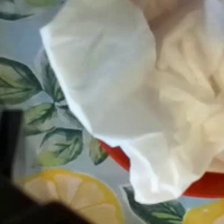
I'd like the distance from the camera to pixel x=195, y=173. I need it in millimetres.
roughly 240 millimetres
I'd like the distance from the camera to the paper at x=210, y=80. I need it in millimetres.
roughly 257 millimetres
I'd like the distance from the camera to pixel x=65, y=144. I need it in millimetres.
roughly 329 millimetres
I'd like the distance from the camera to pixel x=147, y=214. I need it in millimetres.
roughly 349 millimetres
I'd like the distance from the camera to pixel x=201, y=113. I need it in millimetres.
roughly 246 millimetres
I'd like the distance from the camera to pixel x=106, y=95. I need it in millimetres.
roughly 213 millimetres
